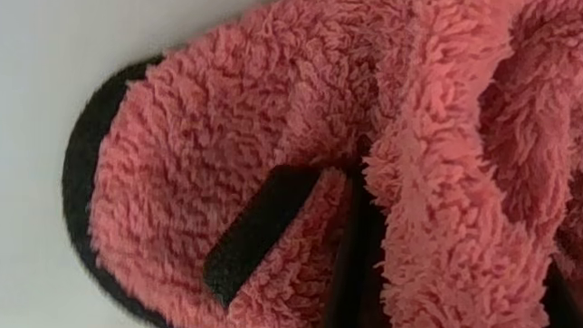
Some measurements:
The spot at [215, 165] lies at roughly 128mm from the camera.
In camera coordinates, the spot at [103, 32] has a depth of 124mm.
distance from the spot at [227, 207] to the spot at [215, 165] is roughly 9mm
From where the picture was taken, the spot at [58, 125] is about 132mm away.
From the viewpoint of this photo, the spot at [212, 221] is 130mm away.
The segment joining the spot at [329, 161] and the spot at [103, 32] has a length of 52mm.
